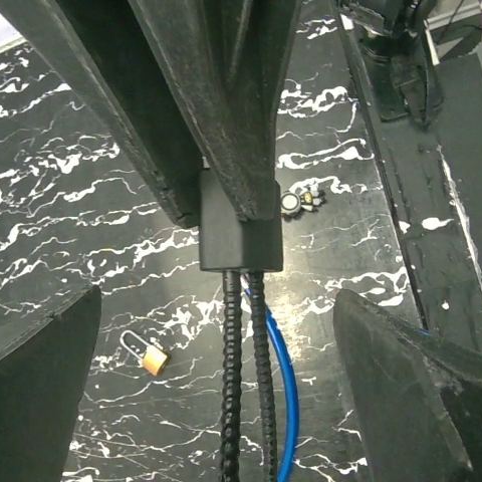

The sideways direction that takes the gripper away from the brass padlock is right.
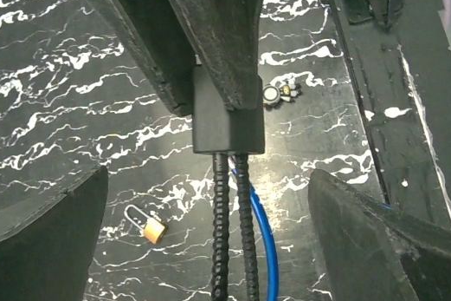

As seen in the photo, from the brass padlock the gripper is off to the right.
